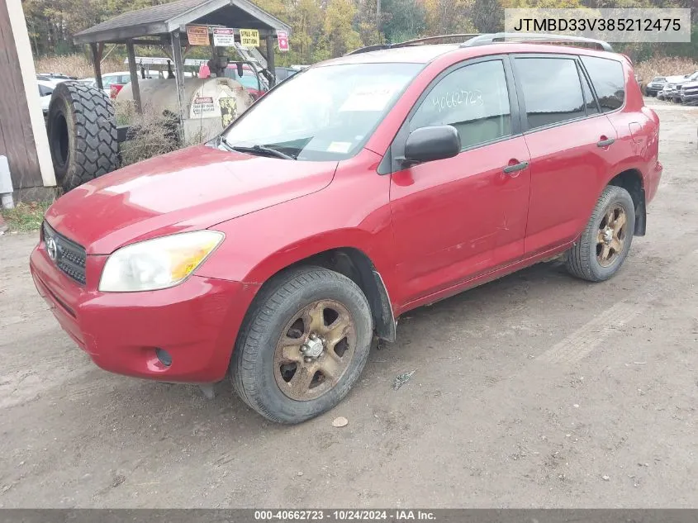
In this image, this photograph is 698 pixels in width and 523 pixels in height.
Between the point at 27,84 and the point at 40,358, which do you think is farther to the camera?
the point at 27,84

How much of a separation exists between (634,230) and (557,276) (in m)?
0.78

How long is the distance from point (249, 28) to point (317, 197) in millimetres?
9501

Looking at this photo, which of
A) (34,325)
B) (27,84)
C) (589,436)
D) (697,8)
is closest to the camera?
(589,436)

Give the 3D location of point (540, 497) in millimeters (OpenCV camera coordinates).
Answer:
(797, 983, 2367)

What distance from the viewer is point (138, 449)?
2.77m

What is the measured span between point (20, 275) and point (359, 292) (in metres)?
3.69

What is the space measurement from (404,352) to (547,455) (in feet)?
3.88

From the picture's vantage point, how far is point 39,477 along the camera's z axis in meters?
2.59

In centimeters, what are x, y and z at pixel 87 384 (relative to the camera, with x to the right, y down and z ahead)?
(-153, 72, 334)

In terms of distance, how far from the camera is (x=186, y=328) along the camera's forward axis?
7.89 feet

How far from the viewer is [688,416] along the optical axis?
2.87 meters

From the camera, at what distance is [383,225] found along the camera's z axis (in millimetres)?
2963

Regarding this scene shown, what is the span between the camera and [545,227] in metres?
3.94

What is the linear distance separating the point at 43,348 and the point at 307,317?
6.79ft

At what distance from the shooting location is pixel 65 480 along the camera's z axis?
256 centimetres

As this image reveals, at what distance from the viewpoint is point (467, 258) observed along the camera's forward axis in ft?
11.5

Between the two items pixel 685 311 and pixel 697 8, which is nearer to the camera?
pixel 685 311

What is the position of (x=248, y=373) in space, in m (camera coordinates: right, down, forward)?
(-0.46, 0.52, 2.62)

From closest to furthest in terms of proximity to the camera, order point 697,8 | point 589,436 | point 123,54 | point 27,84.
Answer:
1. point 589,436
2. point 27,84
3. point 123,54
4. point 697,8

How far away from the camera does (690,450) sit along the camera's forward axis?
262cm

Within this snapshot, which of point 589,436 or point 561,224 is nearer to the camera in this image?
point 589,436

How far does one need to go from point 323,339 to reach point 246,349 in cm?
47
